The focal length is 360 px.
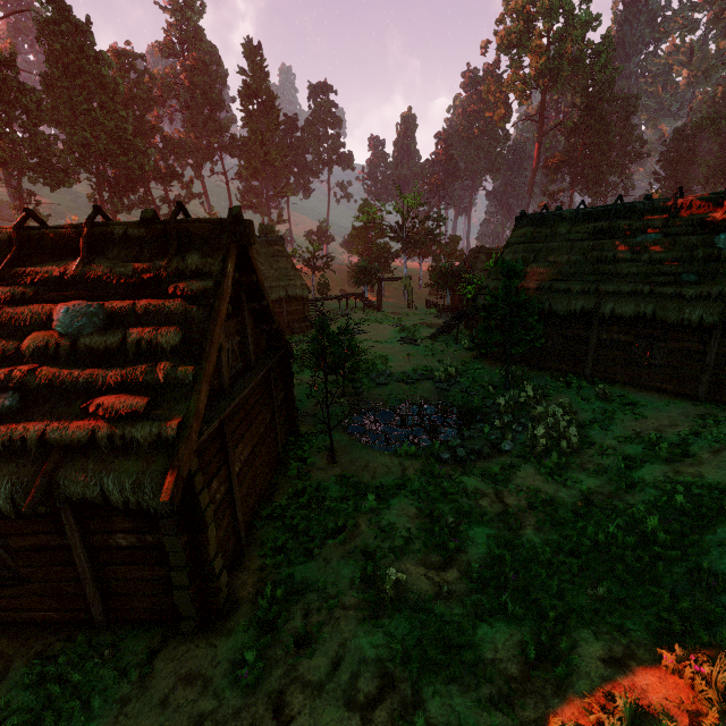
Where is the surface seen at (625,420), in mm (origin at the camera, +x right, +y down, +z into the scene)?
(9738, 2124, 13461)

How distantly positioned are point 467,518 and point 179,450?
7.13 metres

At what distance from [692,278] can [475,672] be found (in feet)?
52.2

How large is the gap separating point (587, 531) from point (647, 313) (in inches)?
421

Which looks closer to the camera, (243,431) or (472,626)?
(472,626)

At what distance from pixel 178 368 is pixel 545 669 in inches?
303

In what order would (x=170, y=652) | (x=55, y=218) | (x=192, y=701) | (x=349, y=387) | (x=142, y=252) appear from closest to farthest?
(x=192, y=701) < (x=170, y=652) < (x=142, y=252) < (x=349, y=387) < (x=55, y=218)

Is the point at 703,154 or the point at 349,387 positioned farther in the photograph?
the point at 703,154

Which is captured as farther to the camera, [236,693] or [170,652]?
[170,652]

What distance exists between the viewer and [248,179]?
6091cm

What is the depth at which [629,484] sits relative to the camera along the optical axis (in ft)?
32.6

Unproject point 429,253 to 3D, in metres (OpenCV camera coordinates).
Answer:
(10.93, -18.04, 59.81)

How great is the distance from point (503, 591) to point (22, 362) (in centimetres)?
1038

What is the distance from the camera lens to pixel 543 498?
10.3 meters

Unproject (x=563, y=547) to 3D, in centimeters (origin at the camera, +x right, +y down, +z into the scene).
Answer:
(452, 416, 820)

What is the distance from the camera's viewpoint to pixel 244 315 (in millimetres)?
10453

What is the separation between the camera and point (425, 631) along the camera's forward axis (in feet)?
20.6

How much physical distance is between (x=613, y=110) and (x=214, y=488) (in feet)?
278

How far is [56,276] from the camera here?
8016 millimetres

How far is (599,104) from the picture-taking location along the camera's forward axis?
56531mm

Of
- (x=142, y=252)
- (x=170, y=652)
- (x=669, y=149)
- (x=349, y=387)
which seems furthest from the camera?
(x=669, y=149)

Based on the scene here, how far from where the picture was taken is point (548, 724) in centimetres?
471

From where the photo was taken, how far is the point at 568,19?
5228cm
